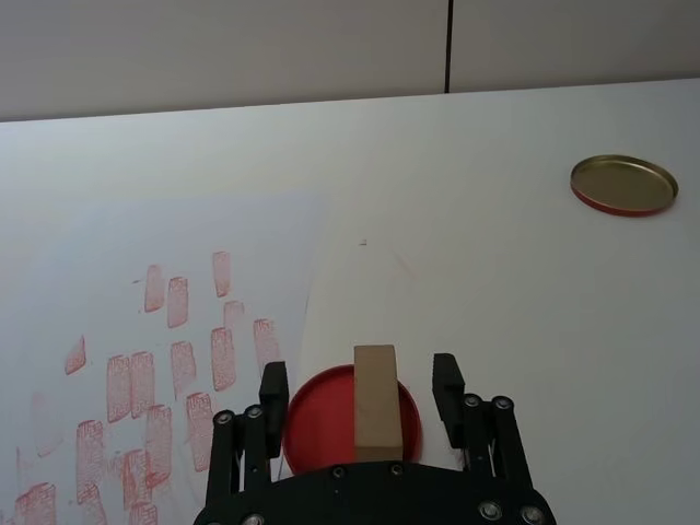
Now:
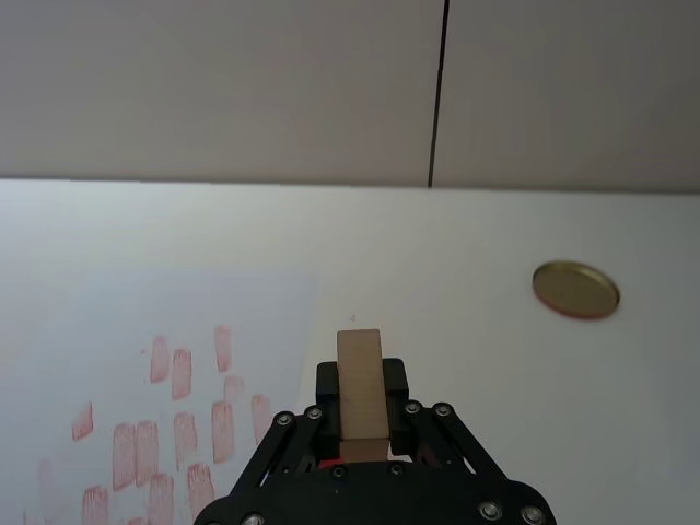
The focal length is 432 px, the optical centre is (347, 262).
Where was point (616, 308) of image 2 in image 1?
[674, 202]
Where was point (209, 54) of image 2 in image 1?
out of view
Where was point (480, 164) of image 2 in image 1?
[505, 58]
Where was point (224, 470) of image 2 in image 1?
[226, 398]
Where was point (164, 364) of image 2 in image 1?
[159, 293]
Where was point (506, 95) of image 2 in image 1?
out of view
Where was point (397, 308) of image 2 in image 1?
[414, 220]
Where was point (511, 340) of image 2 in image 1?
[547, 245]
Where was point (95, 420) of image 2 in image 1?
[88, 353]
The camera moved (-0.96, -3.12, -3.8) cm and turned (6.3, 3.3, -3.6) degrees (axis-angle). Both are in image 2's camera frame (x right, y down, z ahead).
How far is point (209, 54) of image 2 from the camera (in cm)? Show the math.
Match in image 1: out of view, so can't triangulate
Estimated depth ≈ 41.3 cm
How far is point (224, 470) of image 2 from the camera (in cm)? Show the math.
Match in image 1: (226, 398)
Lens distortion: small
Without the rotation = (226, 398) rotated by (-6.3, -3.3, 3.6) degrees = (183, 446)
Shift in x = 183 − 224 = -41 px
Pixels from centre = 183 − 347 = -164 px
Depth = (focal length × move right − pixels from centre × move ahead) ÷ shift = (432 × (-0.96) − (-164) × (-3.8)) ÷ (-41) = (-414.72 − 623.2) ÷ (-41) = -1037.92 ÷ (-41) = 25.3 cm
